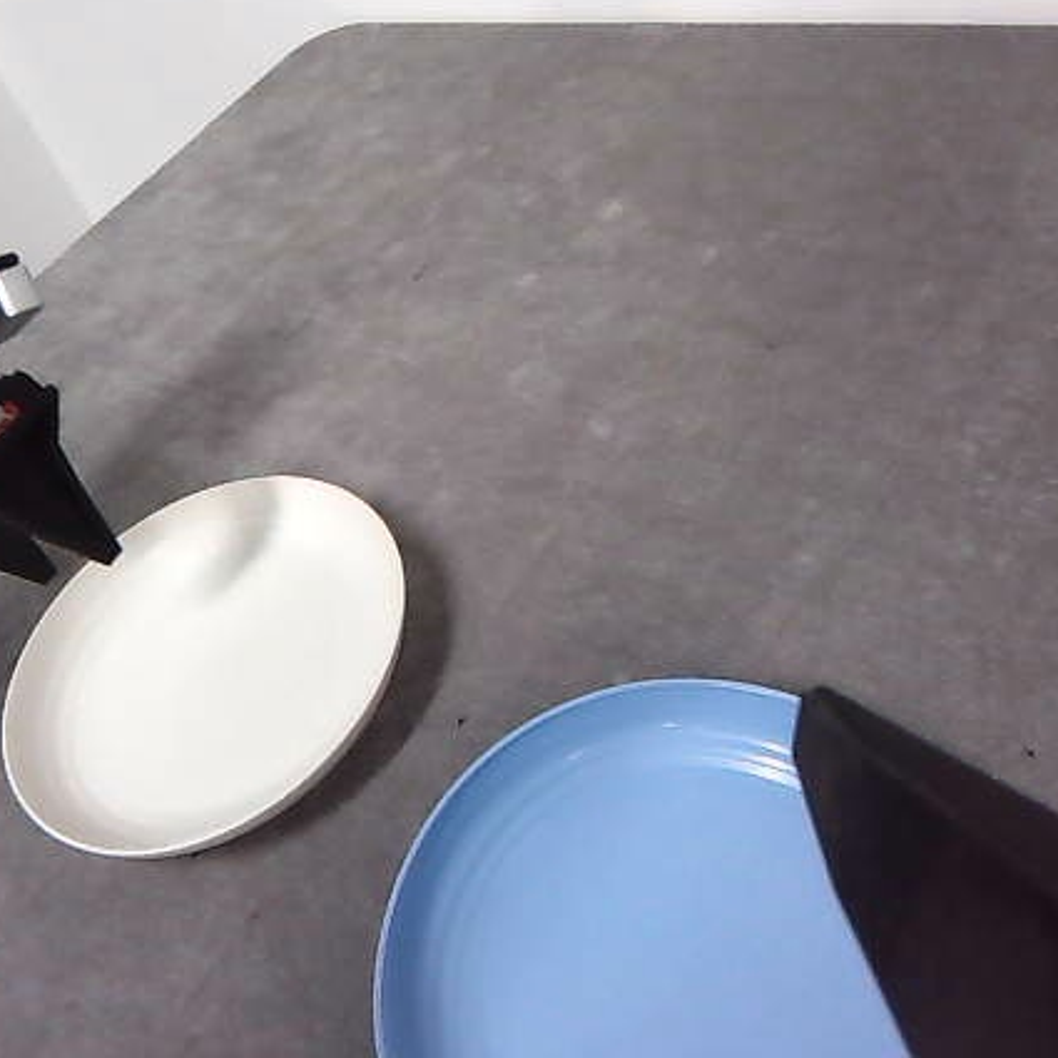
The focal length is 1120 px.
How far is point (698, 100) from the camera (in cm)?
71.5
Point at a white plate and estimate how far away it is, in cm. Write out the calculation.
Position in the image: (210, 665)
Opposite edges: (44, 830), (368, 506)
Apparent size = √((368 − 44)² + (830 − 506)²) = 458 px
True size ≈ 19.7 cm
Depth = focal length × true size / apparent size = 1120 × 19.7 / 458 = 48.2 cm
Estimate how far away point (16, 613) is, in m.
0.61
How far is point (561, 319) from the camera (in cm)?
61.4
